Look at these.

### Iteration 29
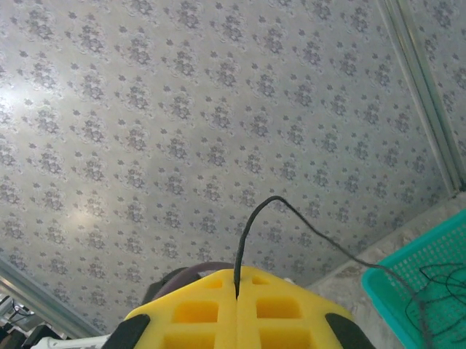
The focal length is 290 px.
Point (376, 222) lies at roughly 760 millimetres from the camera.
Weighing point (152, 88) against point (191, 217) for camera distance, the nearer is point (152, 88).
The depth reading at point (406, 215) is 768 millimetres.

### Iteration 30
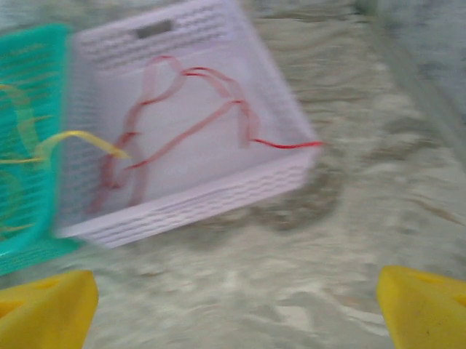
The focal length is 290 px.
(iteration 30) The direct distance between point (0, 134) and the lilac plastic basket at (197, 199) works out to 391 millimetres.
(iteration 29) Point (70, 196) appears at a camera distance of 618 millimetres.
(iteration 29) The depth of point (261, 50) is 572 millimetres.
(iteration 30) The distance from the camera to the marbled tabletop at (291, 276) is 281 millimetres.
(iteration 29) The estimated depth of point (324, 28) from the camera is 573 millimetres.
